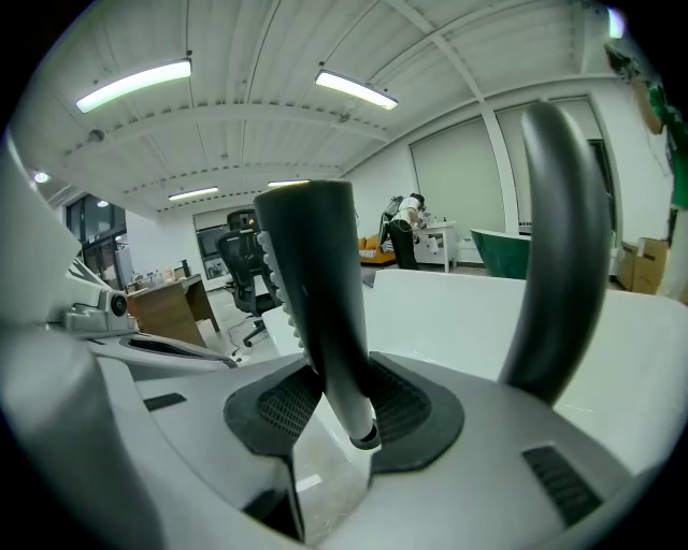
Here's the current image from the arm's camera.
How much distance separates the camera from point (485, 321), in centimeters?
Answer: 52 cm
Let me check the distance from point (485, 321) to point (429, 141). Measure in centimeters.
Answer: 351 cm
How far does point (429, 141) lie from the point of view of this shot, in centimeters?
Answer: 241 cm
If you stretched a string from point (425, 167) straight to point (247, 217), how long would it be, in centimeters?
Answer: 329 cm
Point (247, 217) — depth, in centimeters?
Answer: 107 cm
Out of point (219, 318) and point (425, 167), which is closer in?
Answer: point (219, 318)
